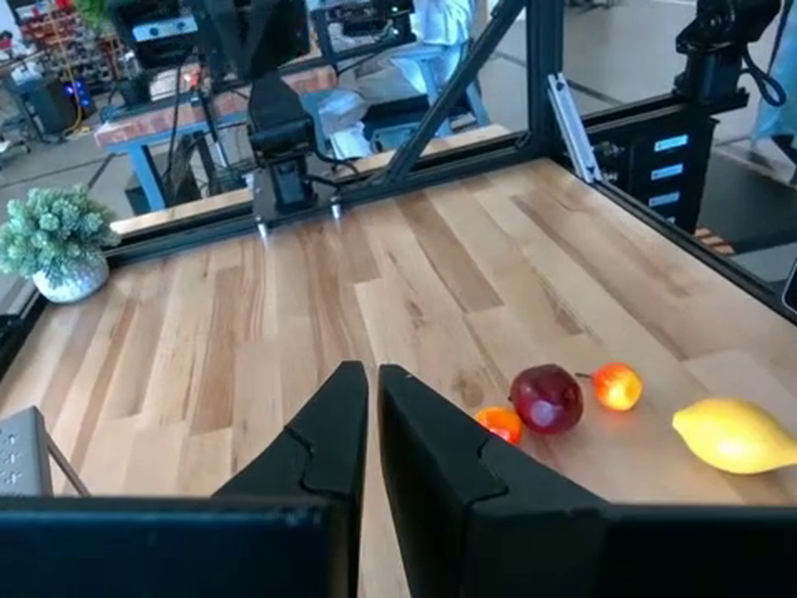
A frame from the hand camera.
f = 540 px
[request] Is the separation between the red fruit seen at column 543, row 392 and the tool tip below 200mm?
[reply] No.
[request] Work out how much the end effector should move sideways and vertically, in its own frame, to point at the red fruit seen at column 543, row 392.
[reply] Right: 138mm and down: 123mm.
